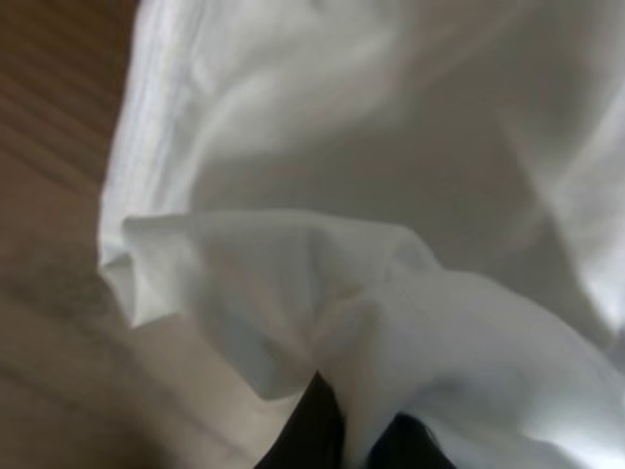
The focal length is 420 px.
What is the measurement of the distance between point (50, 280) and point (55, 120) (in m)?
0.056

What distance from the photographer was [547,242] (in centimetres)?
16.0

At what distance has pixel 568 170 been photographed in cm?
15.4

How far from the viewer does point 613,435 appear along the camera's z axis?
0.531 feet

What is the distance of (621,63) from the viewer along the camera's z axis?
14.1 centimetres

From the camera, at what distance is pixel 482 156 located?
154 mm

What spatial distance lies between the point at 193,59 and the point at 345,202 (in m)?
0.071

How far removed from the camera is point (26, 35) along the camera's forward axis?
0.141 m

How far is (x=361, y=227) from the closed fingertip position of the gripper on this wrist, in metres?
0.076

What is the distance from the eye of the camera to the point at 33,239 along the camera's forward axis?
0.155 metres

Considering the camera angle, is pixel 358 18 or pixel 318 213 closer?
pixel 358 18

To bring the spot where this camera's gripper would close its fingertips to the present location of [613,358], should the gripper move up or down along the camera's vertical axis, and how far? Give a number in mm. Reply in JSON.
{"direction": "down", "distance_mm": 18}

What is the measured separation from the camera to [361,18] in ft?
0.453

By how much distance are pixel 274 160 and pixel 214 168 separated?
2.1cm

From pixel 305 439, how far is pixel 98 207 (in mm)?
123

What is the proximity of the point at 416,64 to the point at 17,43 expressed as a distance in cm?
12.8

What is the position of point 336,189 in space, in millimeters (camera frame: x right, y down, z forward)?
(9, -17, 159)

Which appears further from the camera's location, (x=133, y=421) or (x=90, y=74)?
(x=133, y=421)

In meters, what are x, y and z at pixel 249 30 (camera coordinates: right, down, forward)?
(-0.020, -0.067, 0.141)

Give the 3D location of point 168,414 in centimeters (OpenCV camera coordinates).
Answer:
(-5.5, 7.0, 16.9)

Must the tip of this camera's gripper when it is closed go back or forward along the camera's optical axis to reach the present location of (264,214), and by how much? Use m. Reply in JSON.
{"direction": "forward", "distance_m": 0.066}

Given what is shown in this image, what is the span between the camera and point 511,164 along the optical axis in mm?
155

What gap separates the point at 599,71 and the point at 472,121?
4.9cm

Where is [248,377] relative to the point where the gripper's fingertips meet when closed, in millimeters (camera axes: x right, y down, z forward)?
(-33, 21, 71)

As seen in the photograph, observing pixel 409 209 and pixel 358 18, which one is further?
pixel 409 209
